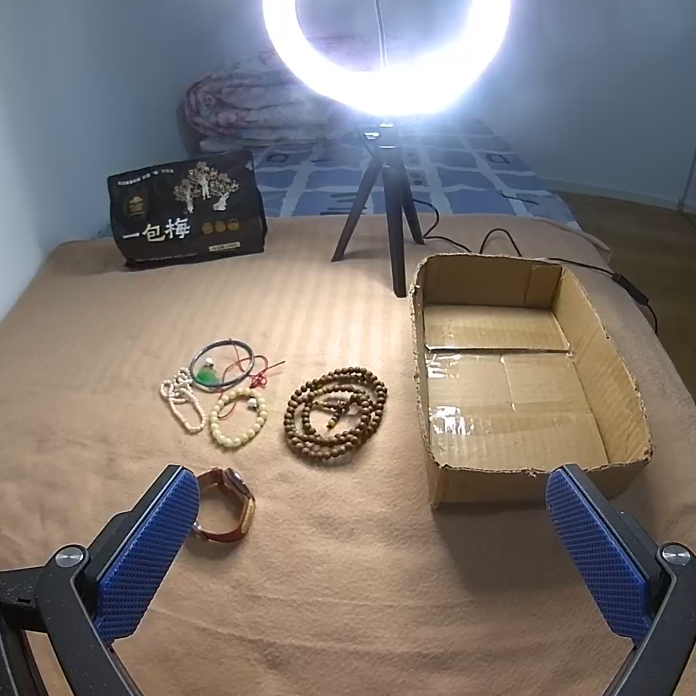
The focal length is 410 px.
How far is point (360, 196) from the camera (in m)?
0.497
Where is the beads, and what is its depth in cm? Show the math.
Pixel: (335, 415)
Opposite edges: (284, 435), (387, 392)
Apparent size = sqrt((387 - 284)**2 + (435 - 392)**2) = 112 px
Real size ~ 9.8 cm
Depth = focal length * real size / apparent size = 410 * 9.8 / 112 = 35.9 cm
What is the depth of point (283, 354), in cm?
41.6
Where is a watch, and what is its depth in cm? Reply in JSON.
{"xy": [226, 504], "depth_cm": 29.1}
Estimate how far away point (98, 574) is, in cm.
5.8
